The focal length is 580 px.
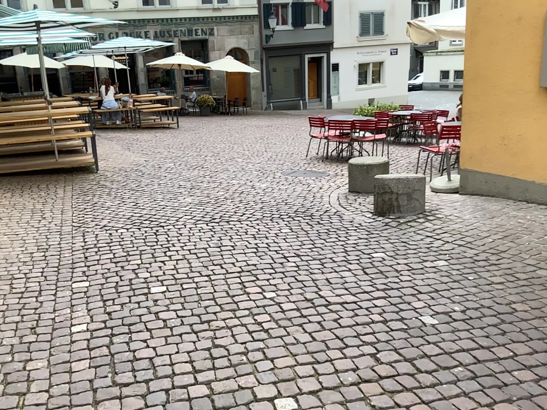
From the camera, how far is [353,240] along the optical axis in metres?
4.94

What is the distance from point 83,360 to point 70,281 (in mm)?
1223

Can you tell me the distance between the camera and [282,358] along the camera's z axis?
9.49 ft

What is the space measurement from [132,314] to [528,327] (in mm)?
2241

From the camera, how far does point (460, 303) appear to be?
3552 mm

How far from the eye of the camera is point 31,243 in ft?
15.9

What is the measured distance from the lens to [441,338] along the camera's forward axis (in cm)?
308

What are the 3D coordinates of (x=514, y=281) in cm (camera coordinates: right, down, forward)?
(159, 51, 392)

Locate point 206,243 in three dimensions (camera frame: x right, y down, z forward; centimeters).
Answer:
(-56, 32, 485)

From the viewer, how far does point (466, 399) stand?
8.26 feet

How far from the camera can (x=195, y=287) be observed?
12.7ft

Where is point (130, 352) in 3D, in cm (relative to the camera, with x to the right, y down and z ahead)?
(-75, 77, 298)

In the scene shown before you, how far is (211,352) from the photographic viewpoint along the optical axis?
2957 millimetres

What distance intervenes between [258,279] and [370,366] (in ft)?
4.49

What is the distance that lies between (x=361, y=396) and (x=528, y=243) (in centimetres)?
286

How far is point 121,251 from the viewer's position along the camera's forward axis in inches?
183
